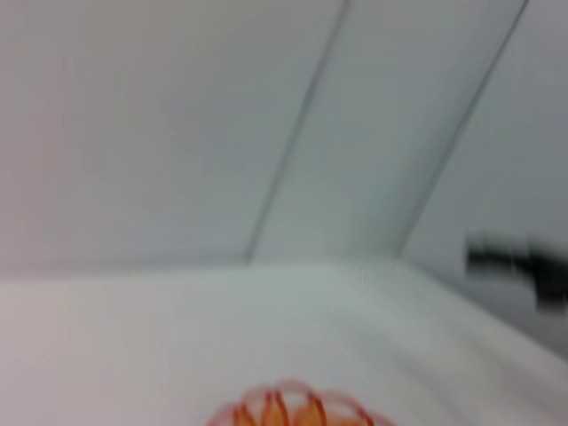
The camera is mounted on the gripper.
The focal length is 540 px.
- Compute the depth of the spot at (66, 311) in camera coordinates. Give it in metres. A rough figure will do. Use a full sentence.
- From the viewpoint of this photo, the spot at (66, 311) is 0.40 metres away.
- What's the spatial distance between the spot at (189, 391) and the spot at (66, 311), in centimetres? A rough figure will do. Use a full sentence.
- Taking depth into account, the spot at (189, 391) and the spot at (66, 311) are 11 centimetres apart.
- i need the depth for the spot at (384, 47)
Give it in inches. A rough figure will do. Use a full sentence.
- The spot at (384, 47) has a depth from the camera of 25 inches.
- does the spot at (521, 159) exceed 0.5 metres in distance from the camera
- yes
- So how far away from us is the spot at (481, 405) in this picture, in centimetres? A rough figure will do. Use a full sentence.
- The depth of the spot at (481, 405) is 53 centimetres.
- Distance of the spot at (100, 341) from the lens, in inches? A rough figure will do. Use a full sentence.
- In camera coordinates, the spot at (100, 341) has a depth of 15 inches.
